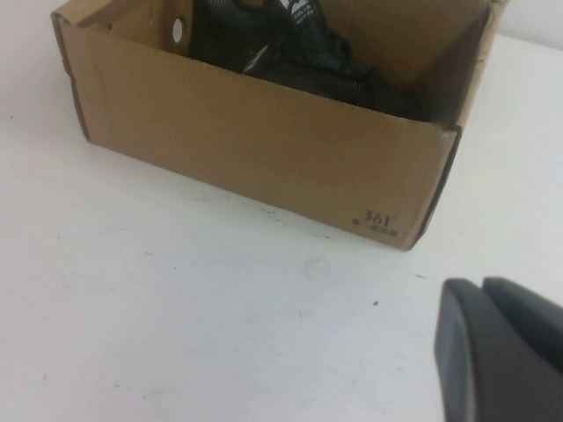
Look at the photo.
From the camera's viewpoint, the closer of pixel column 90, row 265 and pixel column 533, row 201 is pixel column 90, row 265.
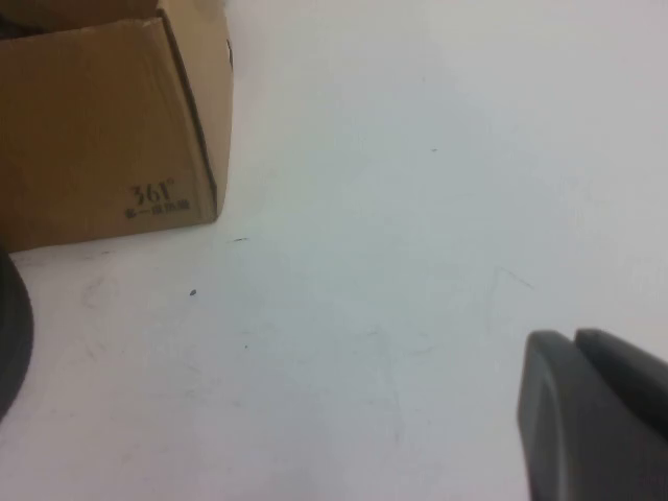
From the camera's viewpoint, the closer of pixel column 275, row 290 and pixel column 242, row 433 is pixel column 242, row 433.
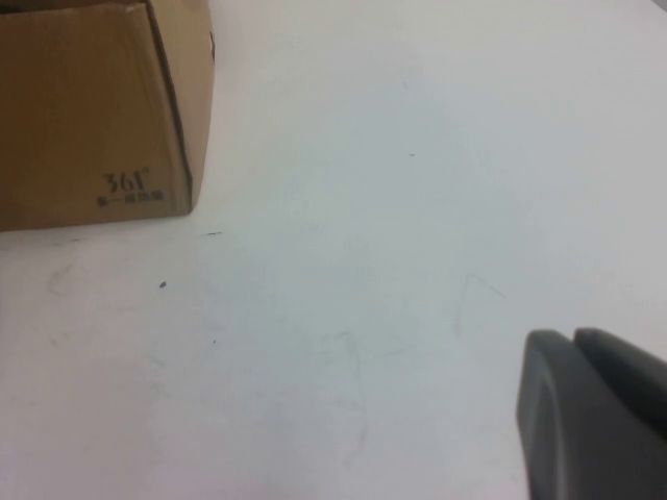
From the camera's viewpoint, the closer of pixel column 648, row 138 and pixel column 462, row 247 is pixel column 462, row 247.
